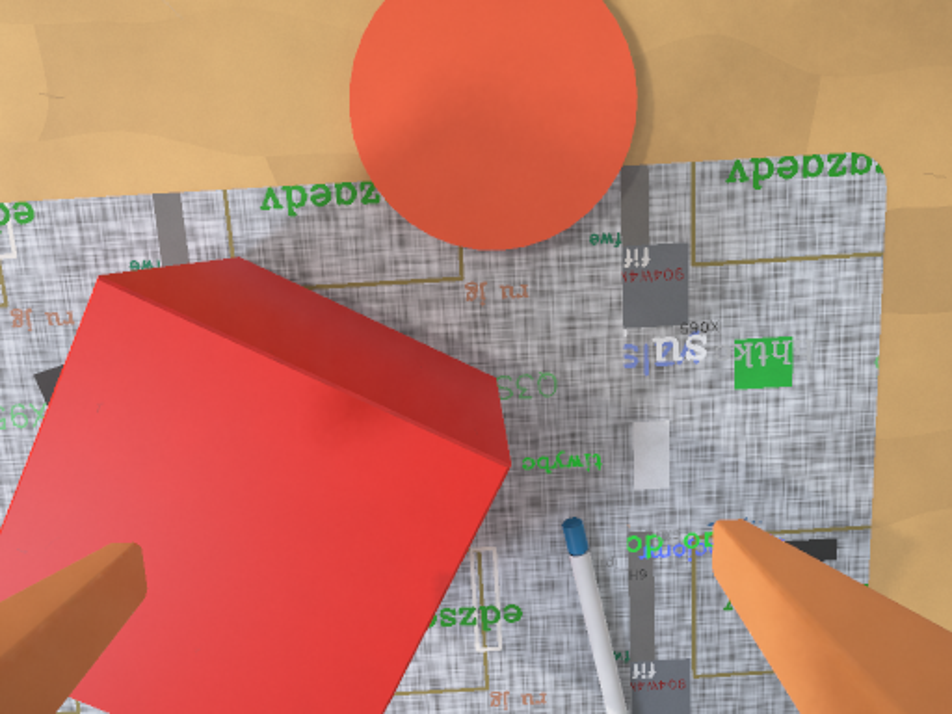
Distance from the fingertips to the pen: 16cm.
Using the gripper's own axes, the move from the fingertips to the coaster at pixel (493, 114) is 2cm right, 9cm up and 13cm forward.
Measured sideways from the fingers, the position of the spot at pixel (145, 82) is 10cm left.
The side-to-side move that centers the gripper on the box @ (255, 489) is 4cm left.
